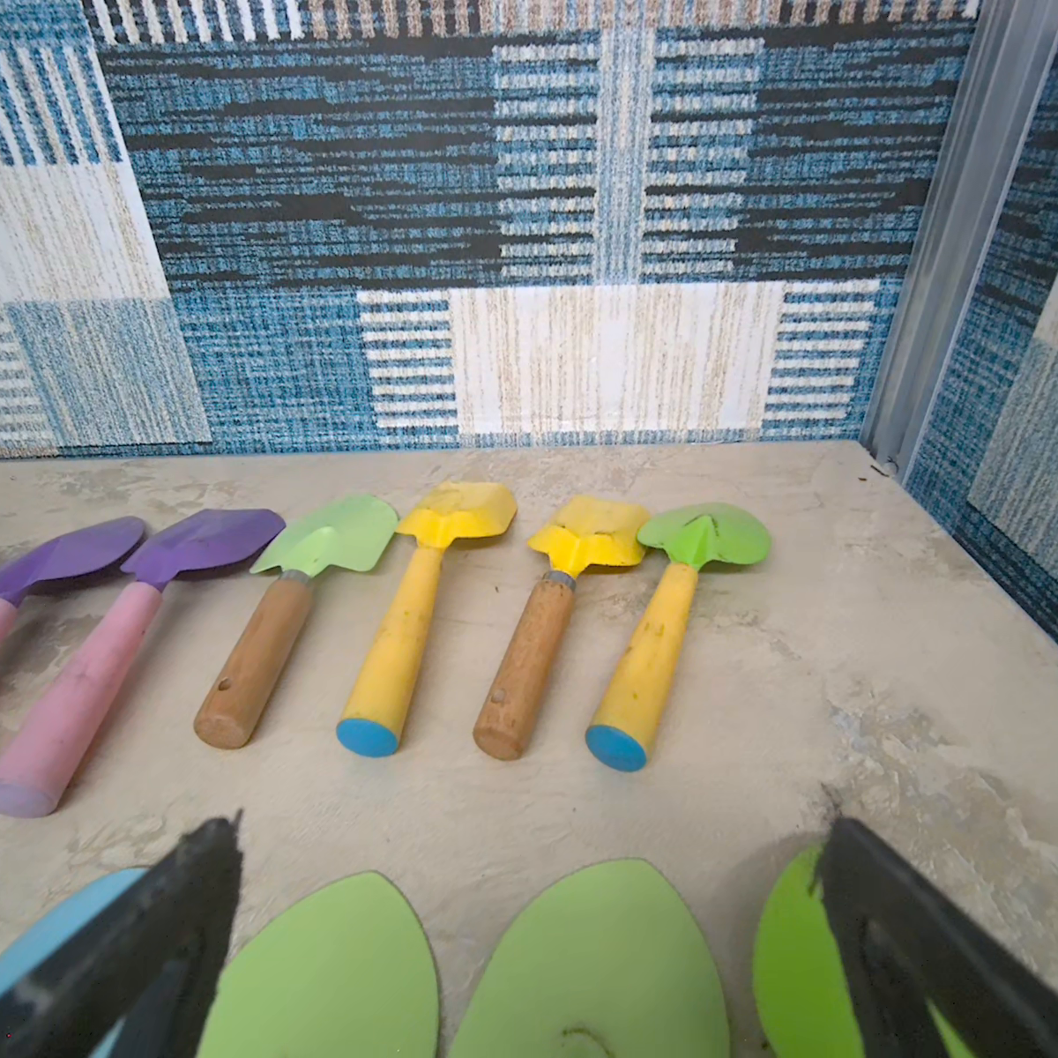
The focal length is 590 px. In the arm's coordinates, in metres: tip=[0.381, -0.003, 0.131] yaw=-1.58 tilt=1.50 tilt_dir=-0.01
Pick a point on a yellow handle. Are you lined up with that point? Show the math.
Yellow handle: at (633, 703)
Where the gripper would land if lowered vertically: below the picture
Error right in the picture: about 0.036 m
Error up in the picture: about 0.112 m
Picture right, in the arm's axes = (cos(yaw), sin(yaw)) = (cos(-1.58), sin(-1.58)) = (-0.009, -1.000)
Picture up, in the arm's axes = (-sin(yaw), cos(yaw)) = (1.000, -0.009)
Move = error right * picture right + error up * picture up = 0.036 * (-0.009, -1.000) + 0.112 * (1.000, -0.009) = (0.112, -0.037) m
New position = tip + move = (0.381, -0.003) + (0.112, -0.037) = (0.493, -0.040) m
Distance to move = sqrt(0.112^2 + (-0.037)^2) = 0.118 m
Lined up (within 0.02 m)? 0.118 >= 0.02, so no
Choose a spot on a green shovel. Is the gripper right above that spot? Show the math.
Green shovel: at (345, 534)
Where the gripper would land if lowered vertically: below the picture
Error right in the picture: about -0.114 m
Error up in the picture: about 0.241 m
Picture right, in the arm's axes = (cos(yaw), sin(yaw)) = (cos(-1.58), sin(-1.58)) = (-0.009, -1.000)
Picture up, in the arm's axes = (-sin(yaw), cos(yaw)) = (1.000, -0.009)
Move = error right * picture right + error up * picture up = -0.114 * (-0.009, -1.000) + 0.241 * (1.000, -0.009) = (0.242, 0.112) m
New position = tip + move = (0.381, -0.003) + (0.242, 0.112) = (0.623, 0.109) m
Distance to move = sqrt(0.242^2 + 0.112^2) = 0.267 m
Lined up (within 0.02 m)? 0.267 >= 0.02, so no
